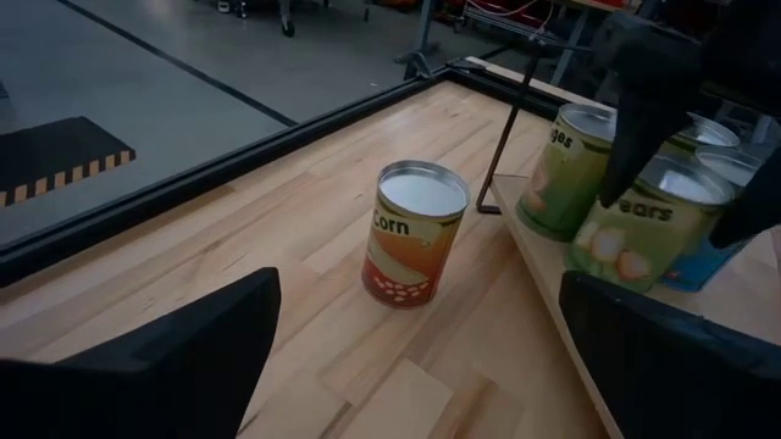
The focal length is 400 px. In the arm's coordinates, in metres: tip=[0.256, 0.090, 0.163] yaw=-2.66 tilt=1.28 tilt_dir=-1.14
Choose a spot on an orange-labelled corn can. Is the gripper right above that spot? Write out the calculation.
Orange-labelled corn can: pixel (421, 190)
Where the gripper would land: below the picture
Gap right in the picture: about 0.022 m
Gap up in the picture: about 0.165 m
Picture right, in the arm's axes = (cos(yaw), sin(yaw)) = (cos(-2.66), sin(-2.66)) = (-0.886, -0.463)
Picture up, in the arm's axes = (-sin(yaw), cos(yaw)) = (0.463, -0.886)
Move = gap right * picture right + gap up * picture up = 0.022 * (-0.886, -0.463) + 0.165 * (0.463, -0.886) = (0.057, -0.156) m
Target = tip + move = (0.256, 0.090) + (0.057, -0.156) = (0.313, -0.066) m
Length of the move = sqrt(0.057^2 + (-0.156)^2) = 0.166 m
Lined up (within 0.02 m)? 0.166 >= 0.02, so no
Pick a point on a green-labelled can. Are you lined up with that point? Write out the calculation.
Green-labelled can: pixel (563, 188)
Where the gripper would land: below the picture
Gap right in the picture: about 0.141 m
Gap up in the picture: about 0.198 m
Picture right, in the arm's axes = (cos(yaw), sin(yaw)) = (cos(-2.66), sin(-2.66)) = (-0.886, -0.463)
Picture up, in the arm's axes = (-sin(yaw), cos(yaw)) = (0.463, -0.886)
Move = gap right * picture right + gap up * picture up = 0.141 * (-0.886, -0.463) + 0.198 * (0.463, -0.886) = (-0.033, -0.241) m
Target = tip + move = (0.256, 0.090) + (-0.033, -0.241) = (0.223, -0.151) m
Length of the move = sqrt((-0.033)^2 + (-0.241)^2) = 0.243 m
Lined up (within 0.02 m)? 0.243 >= 0.02, so no
